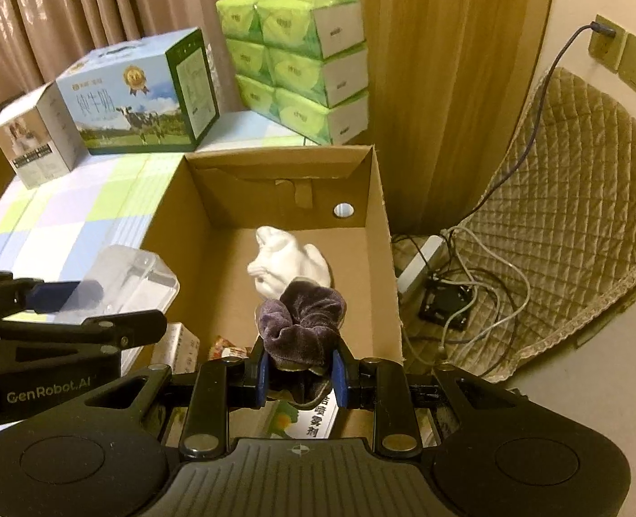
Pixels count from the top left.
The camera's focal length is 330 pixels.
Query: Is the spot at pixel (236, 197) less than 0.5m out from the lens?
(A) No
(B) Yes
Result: (B) Yes
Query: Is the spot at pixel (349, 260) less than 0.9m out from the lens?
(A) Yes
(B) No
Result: (A) Yes
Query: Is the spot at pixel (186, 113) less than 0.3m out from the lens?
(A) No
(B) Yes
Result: (A) No
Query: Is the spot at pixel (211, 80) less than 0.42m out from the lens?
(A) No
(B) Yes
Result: (A) No
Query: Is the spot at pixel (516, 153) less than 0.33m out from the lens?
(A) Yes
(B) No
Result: (B) No
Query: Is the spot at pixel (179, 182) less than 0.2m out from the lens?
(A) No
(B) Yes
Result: (A) No
